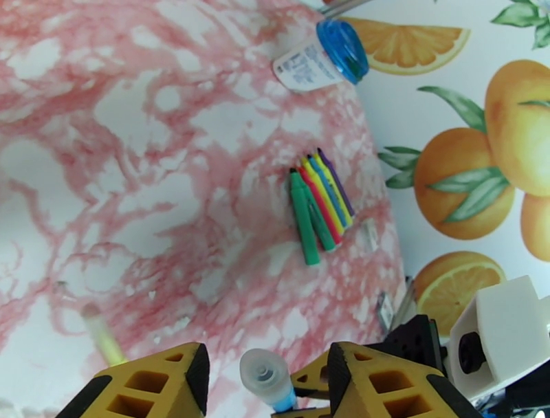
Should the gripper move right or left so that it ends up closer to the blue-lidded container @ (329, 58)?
Right.

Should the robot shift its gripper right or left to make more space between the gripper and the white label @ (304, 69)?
Left.

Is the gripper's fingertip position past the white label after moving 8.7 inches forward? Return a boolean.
False

